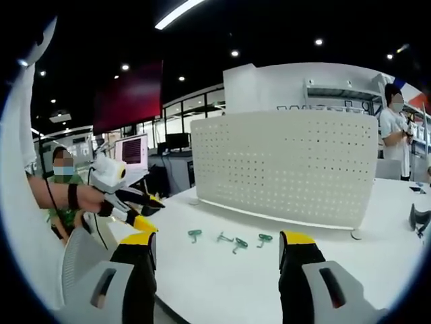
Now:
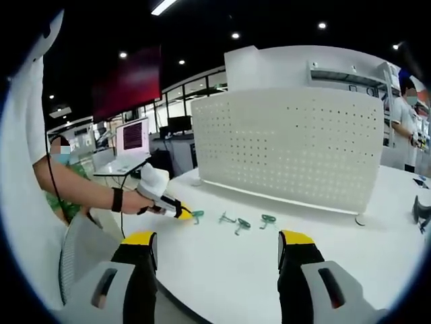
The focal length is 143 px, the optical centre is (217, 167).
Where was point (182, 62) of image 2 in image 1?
[182, 78]
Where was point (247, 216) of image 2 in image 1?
[244, 235]
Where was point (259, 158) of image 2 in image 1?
[256, 179]
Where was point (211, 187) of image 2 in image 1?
[209, 207]
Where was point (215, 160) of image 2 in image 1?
[213, 180]
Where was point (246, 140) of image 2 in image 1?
[243, 161]
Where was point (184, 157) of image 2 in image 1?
[181, 175]
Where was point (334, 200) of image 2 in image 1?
[329, 218]
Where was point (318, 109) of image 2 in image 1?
[314, 130]
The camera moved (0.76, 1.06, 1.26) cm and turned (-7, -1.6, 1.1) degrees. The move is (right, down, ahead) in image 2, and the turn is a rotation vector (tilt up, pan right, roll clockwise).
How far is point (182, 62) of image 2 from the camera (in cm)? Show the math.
Same point in image 1: (182, 78)
Lens distortion: too large to triangulate
Depth by eye ≈ 269.9 cm
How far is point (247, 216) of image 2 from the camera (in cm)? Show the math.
Same point in image 1: (244, 235)
Lens distortion: too large to triangulate
Depth by eye ≈ 40.8 cm
